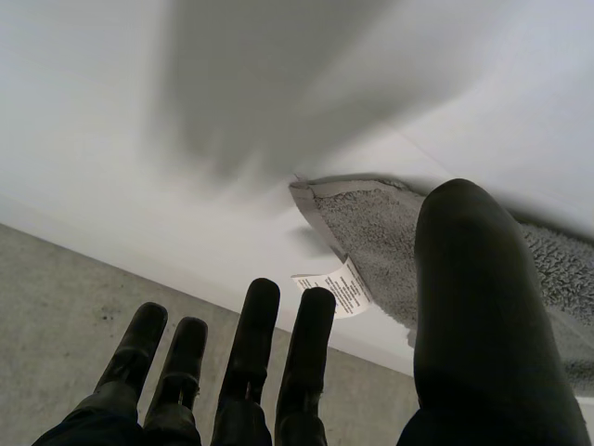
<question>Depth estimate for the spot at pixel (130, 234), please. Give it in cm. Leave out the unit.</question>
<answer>41.7</answer>
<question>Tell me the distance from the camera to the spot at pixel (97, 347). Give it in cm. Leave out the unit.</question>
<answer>54.0</answer>
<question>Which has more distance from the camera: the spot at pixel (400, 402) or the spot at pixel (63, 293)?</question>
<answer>spot at pixel (400, 402)</answer>
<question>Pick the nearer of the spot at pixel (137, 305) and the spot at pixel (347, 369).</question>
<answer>spot at pixel (137, 305)</answer>
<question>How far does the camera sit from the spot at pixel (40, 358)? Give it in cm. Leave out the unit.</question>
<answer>50.1</answer>
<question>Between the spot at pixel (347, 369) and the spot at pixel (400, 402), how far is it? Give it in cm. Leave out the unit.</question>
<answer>16.9</answer>
